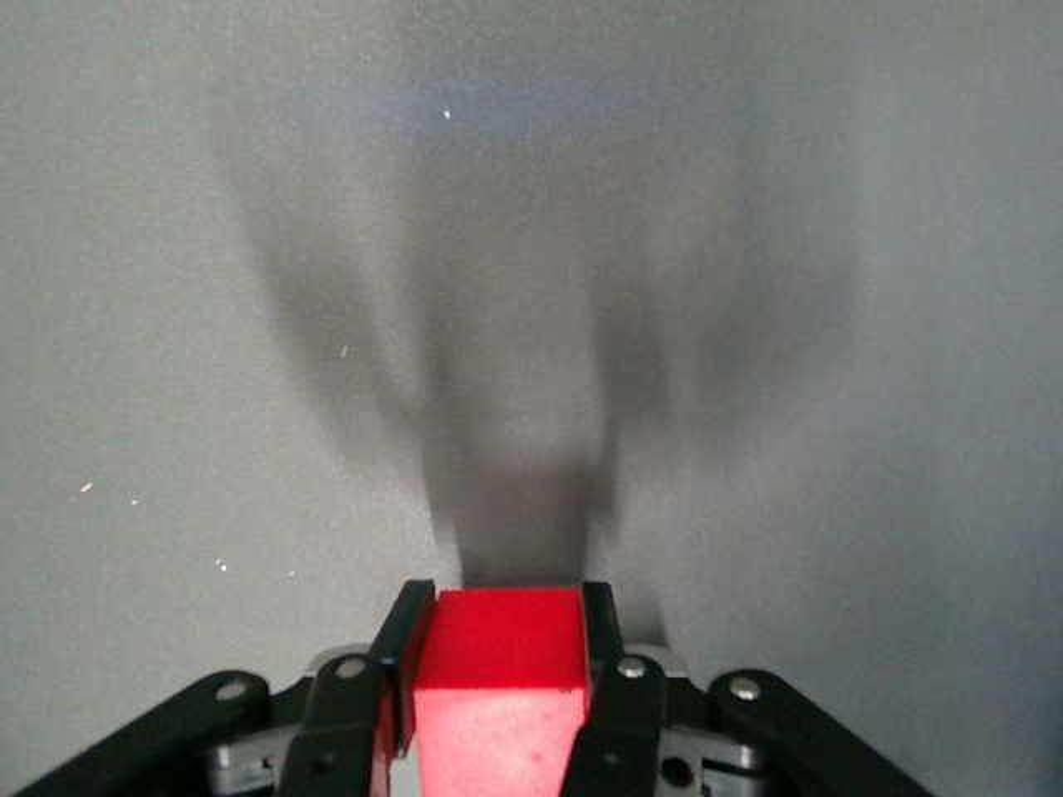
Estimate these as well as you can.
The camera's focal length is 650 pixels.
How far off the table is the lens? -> about 152 mm
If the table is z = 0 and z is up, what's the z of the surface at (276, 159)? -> about 0 mm
